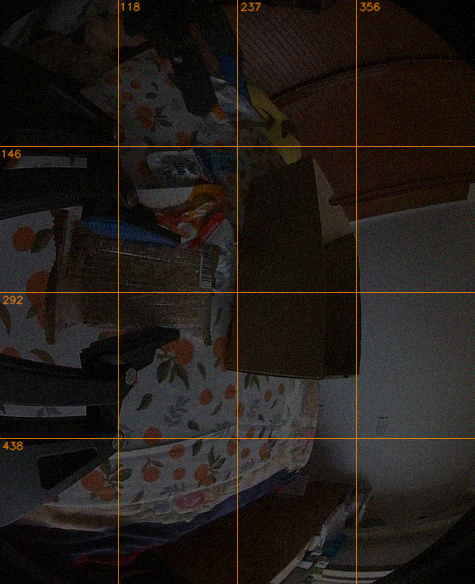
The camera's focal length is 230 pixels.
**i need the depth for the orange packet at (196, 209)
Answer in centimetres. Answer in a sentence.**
The orange packet at (196, 209) lies at roughly 24 centimetres from the camera.

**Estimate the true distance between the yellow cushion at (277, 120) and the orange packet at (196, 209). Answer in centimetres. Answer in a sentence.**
Going straight from the yellow cushion at (277, 120) to the orange packet at (196, 209) covers 64 centimetres.

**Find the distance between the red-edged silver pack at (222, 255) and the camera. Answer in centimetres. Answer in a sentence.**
By my estimate, the red-edged silver pack at (222, 255) is 25 centimetres from the camera.

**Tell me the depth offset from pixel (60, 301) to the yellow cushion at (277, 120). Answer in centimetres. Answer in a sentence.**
With pixel (60, 301) set to zero depth, the yellow cushion at (277, 120) sits at 53 centimetres.

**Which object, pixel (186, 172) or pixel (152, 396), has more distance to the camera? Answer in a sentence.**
In terms of distance to the camera, between pixel (186, 172) and pixel (152, 396) the larger belongs to pixel (186, 172).

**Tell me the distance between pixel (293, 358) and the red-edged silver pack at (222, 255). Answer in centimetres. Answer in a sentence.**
Going straight from pixel (293, 358) to the red-edged silver pack at (222, 255) covers 13 centimetres.

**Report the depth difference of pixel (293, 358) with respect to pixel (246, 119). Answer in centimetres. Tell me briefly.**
The extra depth of pixel (293, 358) over pixel (246, 119) is 10 centimetres.

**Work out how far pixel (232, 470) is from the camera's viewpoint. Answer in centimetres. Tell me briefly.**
The camera sees pixel (232, 470) at a depth of 24 centimetres.

